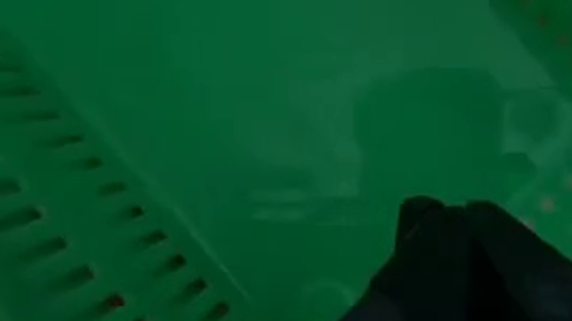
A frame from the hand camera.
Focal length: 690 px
Q1. Please compare the spot at pixel <477, 254> and the spot at pixel <341, 207> and say which is nearer to the camera. Answer in a sentence.
A1. It looks like the spot at pixel <477, 254> is nearer.

Q2. So is the green basket @ <256, 26> further from the camera than 72 millimetres, would you say? True or false?
A2. true

Q3. Guess how far the spot at pixel <313, 79> is from the lens. Answer in a sentence.
A3. It's about 171 millimetres away.

Q4. Along the viewing direction, how far away is the spot at pixel <349, 41>? Tell me briefly.
A4. Roughly 169 millimetres from the viewpoint.

Q5. How much distance separates the camera from the spot at pixel <517, 30>? Answer in a sentence.
A5. The camera is 161 millimetres from the spot at pixel <517, 30>.

Q6. Tell me the distance from the viewpoint to the spot at pixel <247, 160>. Tell me briefly.
A6. Close to 175 millimetres.

Q7. Depth to the spot at pixel <381, 71>, please. Tell me briefly.
A7. Estimated at 168 millimetres.

